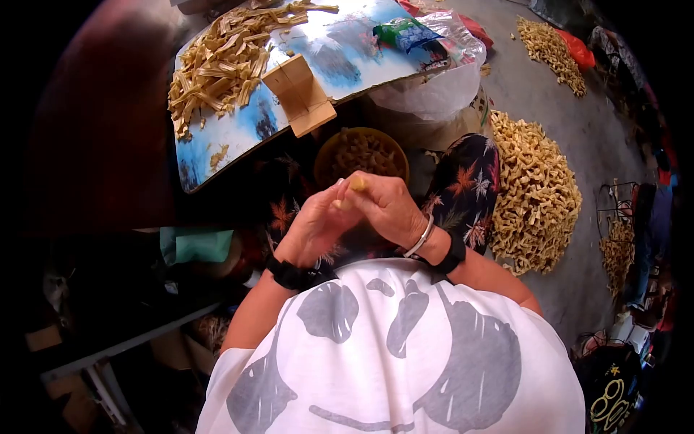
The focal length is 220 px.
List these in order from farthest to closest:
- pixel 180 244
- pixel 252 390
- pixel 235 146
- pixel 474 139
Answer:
pixel 180 244 > pixel 474 139 > pixel 235 146 > pixel 252 390

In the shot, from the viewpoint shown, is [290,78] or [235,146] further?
[235,146]

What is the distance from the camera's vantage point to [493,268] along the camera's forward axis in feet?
0.846

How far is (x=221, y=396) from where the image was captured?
6.34 inches

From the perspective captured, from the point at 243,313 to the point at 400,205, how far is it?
0.271 meters

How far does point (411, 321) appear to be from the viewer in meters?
0.204

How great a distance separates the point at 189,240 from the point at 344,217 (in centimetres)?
50.7

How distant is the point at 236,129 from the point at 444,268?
419 mm

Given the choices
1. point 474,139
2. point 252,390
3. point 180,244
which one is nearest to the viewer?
point 252,390

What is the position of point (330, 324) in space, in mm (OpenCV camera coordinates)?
(-16, 89, 213)

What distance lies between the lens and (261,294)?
11.78 inches

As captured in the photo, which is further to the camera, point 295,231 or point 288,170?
point 288,170

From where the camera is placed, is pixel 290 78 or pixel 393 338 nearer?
pixel 393 338

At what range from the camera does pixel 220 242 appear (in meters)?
0.677

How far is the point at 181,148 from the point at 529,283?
1238 mm

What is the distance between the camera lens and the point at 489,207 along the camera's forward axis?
37.4cm

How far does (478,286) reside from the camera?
260 millimetres

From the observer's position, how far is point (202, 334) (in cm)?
57.7

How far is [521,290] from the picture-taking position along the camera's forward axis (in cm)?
25.0

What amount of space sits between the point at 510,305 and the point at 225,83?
583 mm

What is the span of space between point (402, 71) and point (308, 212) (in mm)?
288

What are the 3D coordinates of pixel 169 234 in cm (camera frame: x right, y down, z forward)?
(-66.8, -0.6, 64.4)

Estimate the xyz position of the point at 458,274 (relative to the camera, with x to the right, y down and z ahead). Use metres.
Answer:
(0.150, 0.052, 0.270)
